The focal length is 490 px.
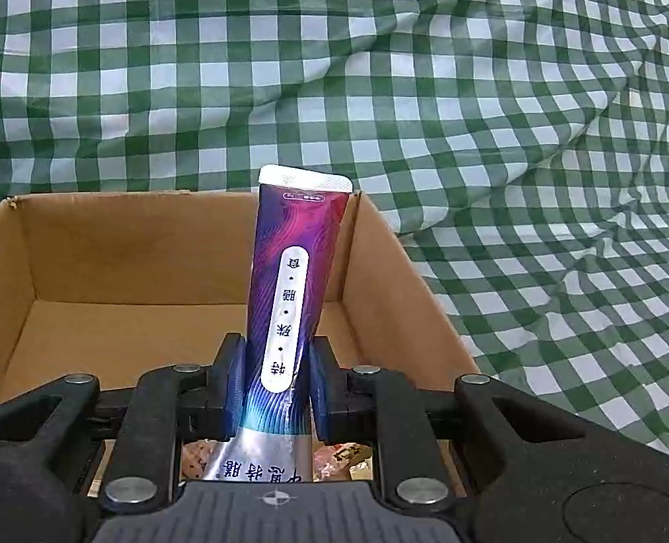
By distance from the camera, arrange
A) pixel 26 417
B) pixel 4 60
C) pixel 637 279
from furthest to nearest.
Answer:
1. pixel 637 279
2. pixel 4 60
3. pixel 26 417

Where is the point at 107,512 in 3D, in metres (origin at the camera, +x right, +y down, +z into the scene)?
(-0.028, 0.032, 0.053)

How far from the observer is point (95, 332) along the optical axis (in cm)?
35.4

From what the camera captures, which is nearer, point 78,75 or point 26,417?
point 26,417

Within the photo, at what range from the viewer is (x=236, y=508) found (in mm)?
56

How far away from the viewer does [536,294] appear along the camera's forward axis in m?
0.515

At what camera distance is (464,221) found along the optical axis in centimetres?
60.4

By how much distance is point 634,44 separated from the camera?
26.60 inches

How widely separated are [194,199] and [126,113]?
24.9 cm

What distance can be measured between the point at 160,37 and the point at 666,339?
68.8cm

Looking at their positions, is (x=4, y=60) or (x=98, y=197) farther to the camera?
(x=4, y=60)

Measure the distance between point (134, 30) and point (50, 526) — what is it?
23.37 inches

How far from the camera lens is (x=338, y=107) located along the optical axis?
0.591 metres

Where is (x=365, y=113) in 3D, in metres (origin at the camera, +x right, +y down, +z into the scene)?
(0.041, -0.196, 0.596)

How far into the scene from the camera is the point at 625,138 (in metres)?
0.707

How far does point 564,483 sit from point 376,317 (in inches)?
11.57

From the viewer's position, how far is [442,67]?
60.7cm

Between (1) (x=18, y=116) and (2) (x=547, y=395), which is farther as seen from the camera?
(1) (x=18, y=116)

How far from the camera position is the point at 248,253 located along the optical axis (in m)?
0.384

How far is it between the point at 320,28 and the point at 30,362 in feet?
1.606

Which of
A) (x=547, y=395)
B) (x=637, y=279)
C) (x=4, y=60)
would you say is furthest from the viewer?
(x=637, y=279)

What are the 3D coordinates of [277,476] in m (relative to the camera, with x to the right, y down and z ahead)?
(-0.013, 0.050, 0.112)

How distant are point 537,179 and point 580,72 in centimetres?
19.4
